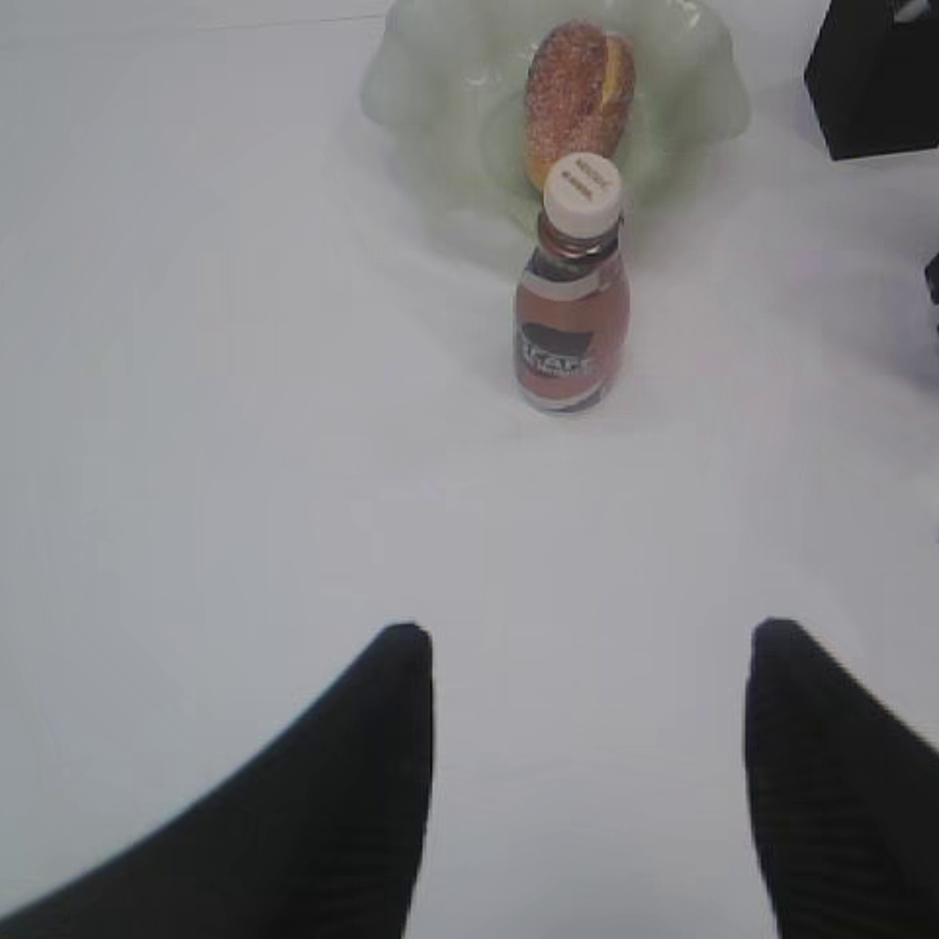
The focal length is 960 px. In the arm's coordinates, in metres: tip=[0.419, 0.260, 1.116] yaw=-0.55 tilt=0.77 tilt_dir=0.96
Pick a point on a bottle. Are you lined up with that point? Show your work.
Bottle: at (574, 284)
Where the gripper would land if it went straight down: (529, 806)
Gap right in the image ≈ 0.012 m
Gap up in the image ≈ 0.212 m
Image right, in the arm's axes = (cos(yaw), sin(yaw)) = (cos(-0.55), sin(-0.55)) = (0.853, -0.523)
Image up, in the arm's axes = (-sin(yaw), cos(yaw)) = (0.523, 0.853)
Move = gap right · image right + gap up · image up = 0.012 · (0.853, -0.523) + 0.212 · (0.523, 0.853) = (0.121, 0.175) m
Goal = tip + move = (0.419, 0.260) + (0.121, 0.175) = (0.540, 0.435) m
Length of the move = √(0.121² + 0.175²) = 0.213 m
Lined up (within 0.02 m)? 0.213 ≥ 0.02, so no
